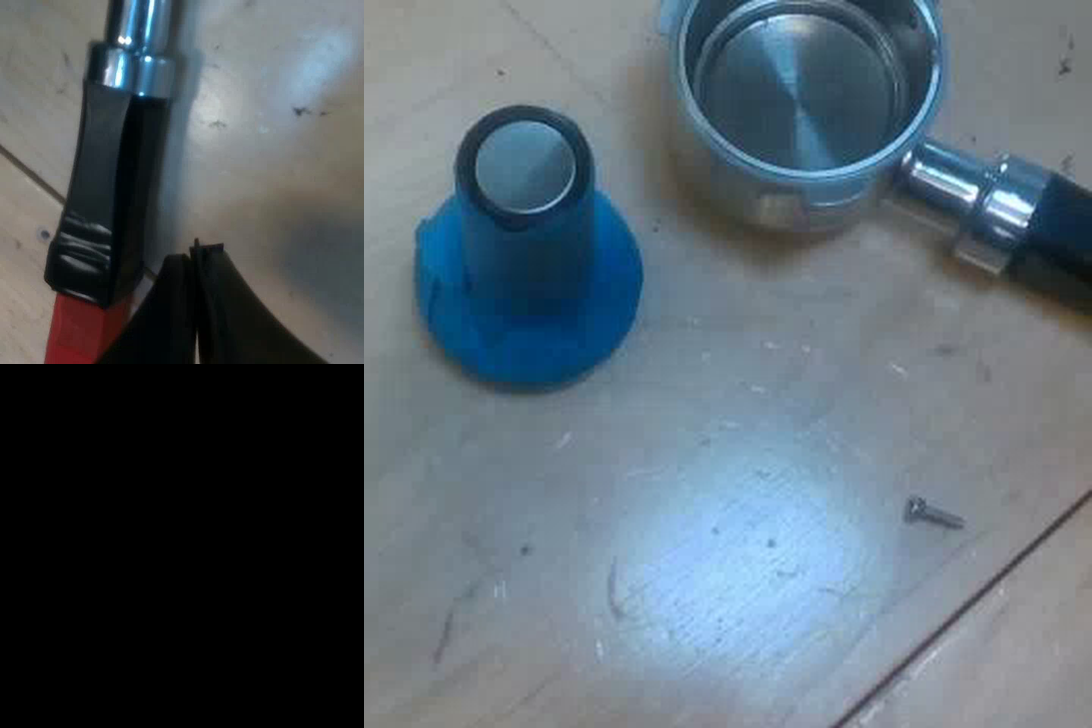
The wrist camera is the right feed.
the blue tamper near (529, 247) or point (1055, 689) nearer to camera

the blue tamper near (529, 247)

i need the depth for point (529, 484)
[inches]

10.9 inches

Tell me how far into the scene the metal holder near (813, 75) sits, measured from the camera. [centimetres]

29.5 centimetres

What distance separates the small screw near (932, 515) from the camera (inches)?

11.5 inches

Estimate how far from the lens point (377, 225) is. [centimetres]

28.6 centimetres

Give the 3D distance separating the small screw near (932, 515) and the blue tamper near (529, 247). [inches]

4.7 inches

